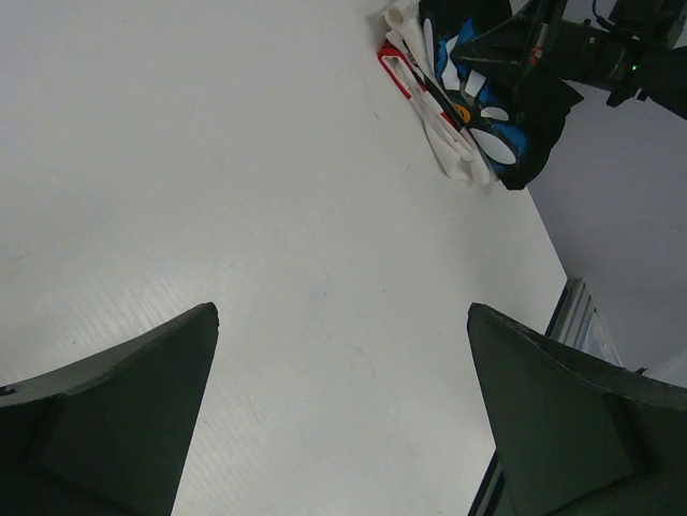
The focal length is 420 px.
Query: the depth at the spot at pixel (117, 280)?
1: 127 millimetres
2: 269 millimetres
Result: 2
Query: Could you tell me how far apart the spot at pixel (117, 280) and the spot at pixel (352, 214) really are?
1: 130 millimetres
2: 225 millimetres
Result: 2
Query: Taking 1200 millimetres as the threshold, is the spot at pixel (561, 277) beyond it from the camera?
1: No
2: Yes
Result: 1
Query: Calculate the distance from the spot at pixel (394, 252) to the spot at pixel (561, 277).
1: 451 millimetres
2: 223 millimetres
3: 910 millimetres
Result: 1
Query: how far is it the spot at pixel (575, 290) to the spot at pixel (412, 169)
1: 4794 millimetres
2: 2227 millimetres
3: 481 millimetres
4: 1035 millimetres
Result: 3
